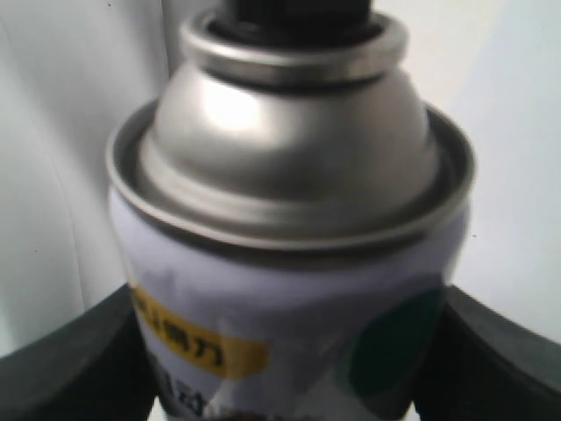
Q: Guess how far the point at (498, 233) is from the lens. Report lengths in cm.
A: Roughly 19.0 cm.
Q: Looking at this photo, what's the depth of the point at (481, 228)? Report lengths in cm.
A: Roughly 19.6 cm.
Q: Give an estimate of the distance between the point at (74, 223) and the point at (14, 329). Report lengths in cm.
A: Roughly 23.5 cm.
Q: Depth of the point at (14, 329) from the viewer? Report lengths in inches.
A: Roughly 31.2 in.
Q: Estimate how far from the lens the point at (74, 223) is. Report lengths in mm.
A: Roughly 756 mm.
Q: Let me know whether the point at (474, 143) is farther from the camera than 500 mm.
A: No.
